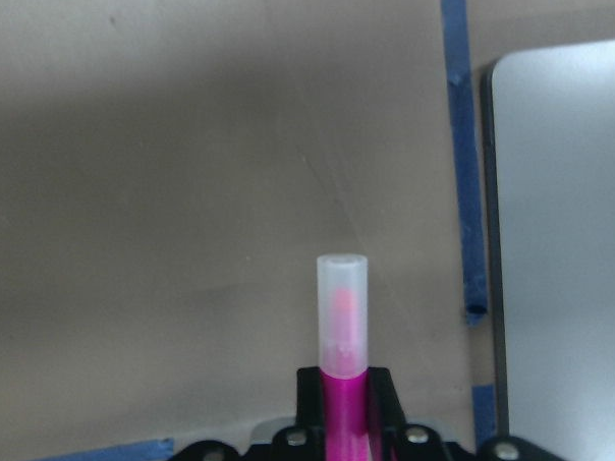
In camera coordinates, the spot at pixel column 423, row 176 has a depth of 19.2 cm.
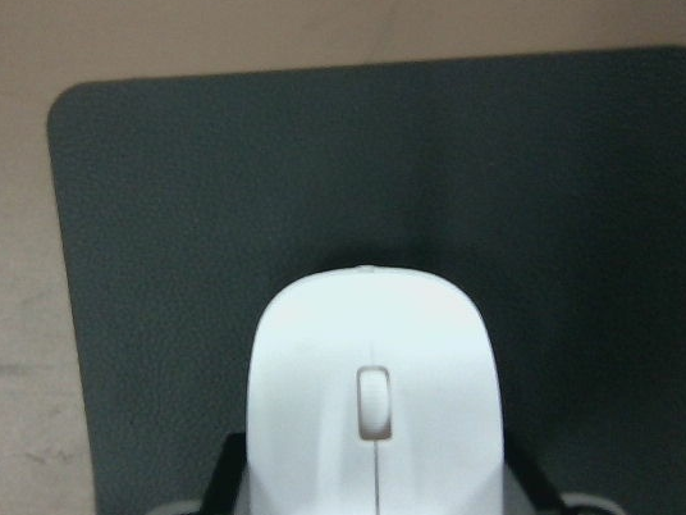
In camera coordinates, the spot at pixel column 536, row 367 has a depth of 16.3 cm.
